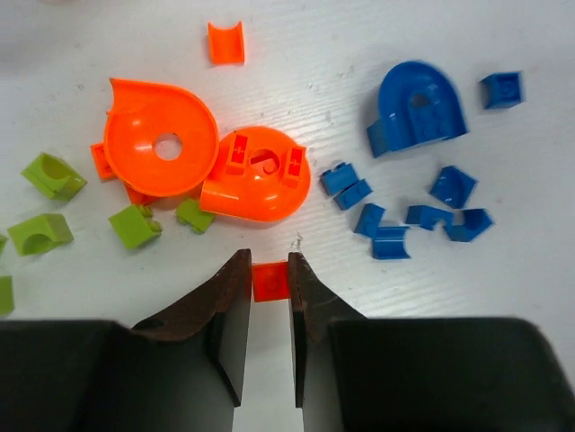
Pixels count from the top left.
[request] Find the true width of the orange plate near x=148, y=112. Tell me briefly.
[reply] roughly 0.046 m
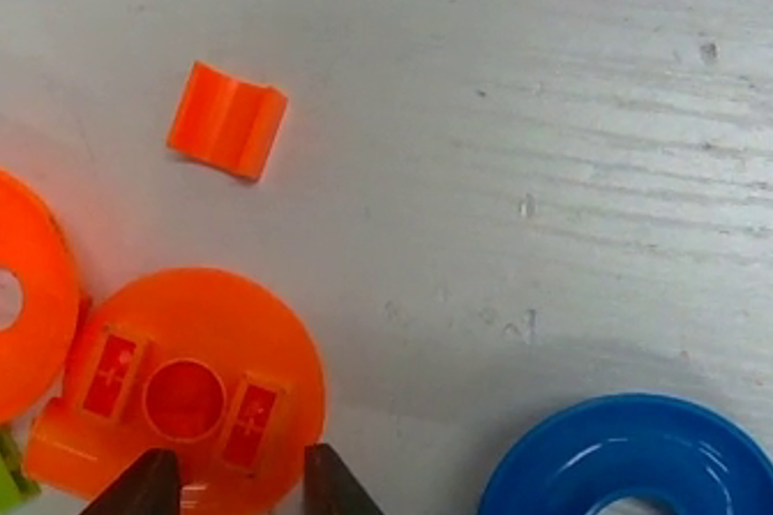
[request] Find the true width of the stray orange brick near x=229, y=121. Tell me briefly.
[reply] roughly 0.017 m
